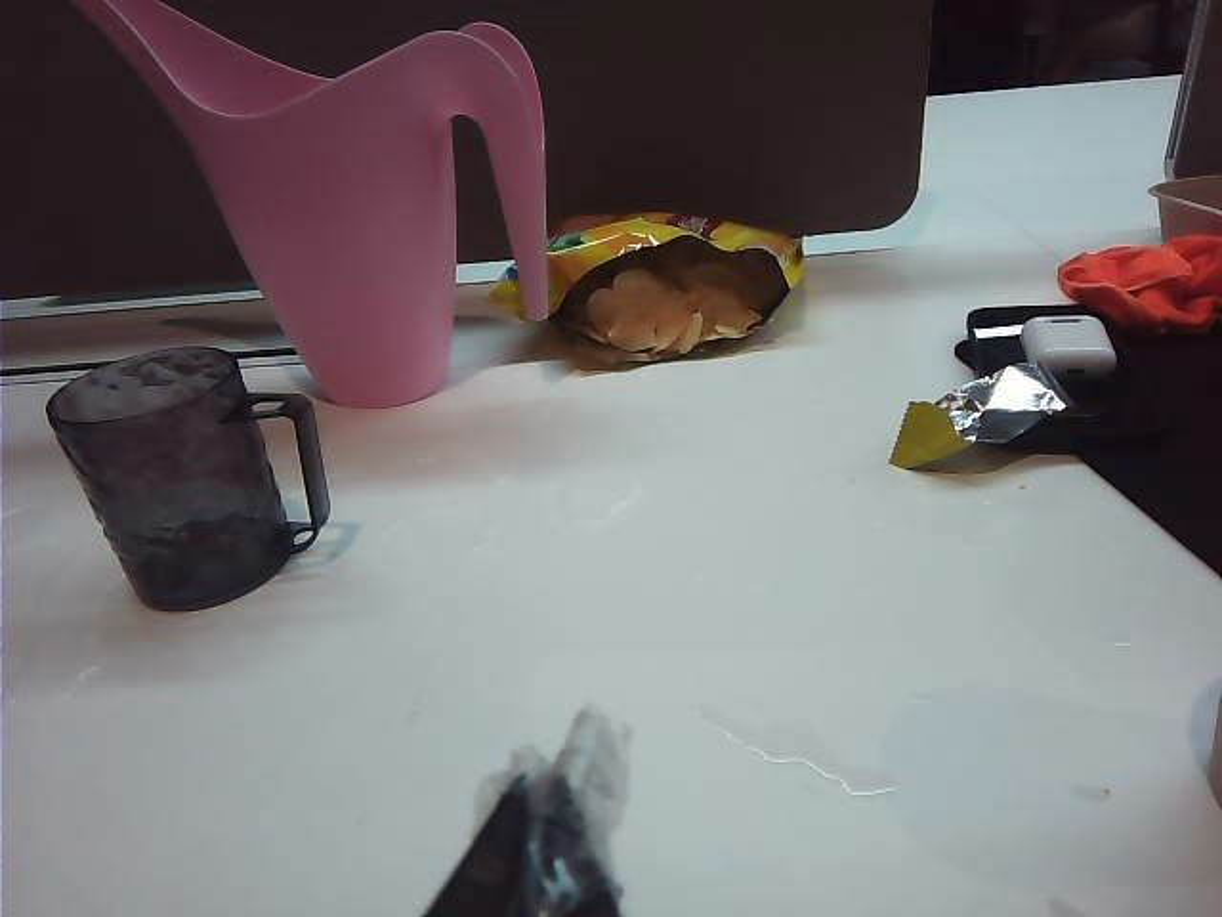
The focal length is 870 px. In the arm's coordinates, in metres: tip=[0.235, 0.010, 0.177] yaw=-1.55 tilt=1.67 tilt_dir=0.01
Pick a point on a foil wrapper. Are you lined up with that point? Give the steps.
Foil wrapper: at (976, 409)
Going straight down, the gripper lands: below the picture
Offset right in the picture ~ 0.168 m
Offset up in the picture ~ 0.338 m
Picture right, in the arm's axes = (cos(yaw), sin(yaw)) = (cos(-1.55), sin(-1.55)) = (0.021, -1.000)
Picture up, in the arm's axes = (-sin(yaw), cos(yaw)) = (1.000, 0.021)
Move = offset right * picture right + offset up * picture up = 0.168 * (0.021, -1.000) + 0.338 * (1.000, 0.021) = (0.342, -0.161) m
Goal = tip + move = (0.235, 0.010) + (0.342, -0.161) = (0.577, -0.151) m
Distance to move = sqrt(0.342**2 + (-0.161)**2) = 0.378 m
Lined up (within 0.02 m)? 0.378 >= 0.02, so no
